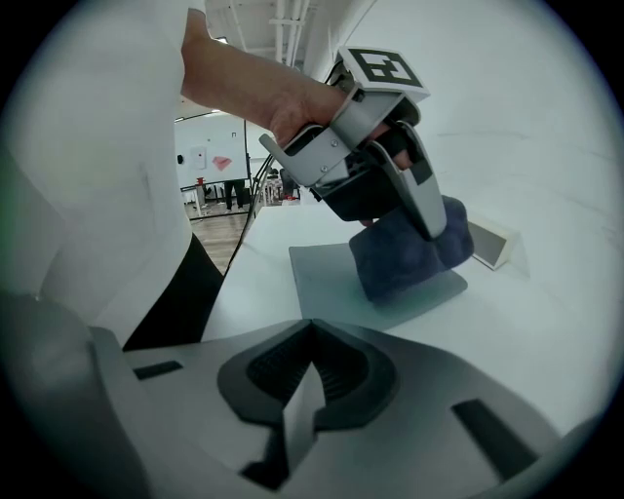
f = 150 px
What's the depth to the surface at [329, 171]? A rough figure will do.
12 centimeters

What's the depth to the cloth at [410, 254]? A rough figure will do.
13 centimeters

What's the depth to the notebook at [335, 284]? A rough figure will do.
16 centimeters

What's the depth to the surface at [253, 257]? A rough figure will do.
22 centimeters

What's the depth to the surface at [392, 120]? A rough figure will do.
10 centimeters

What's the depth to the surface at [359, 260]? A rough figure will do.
15 centimeters

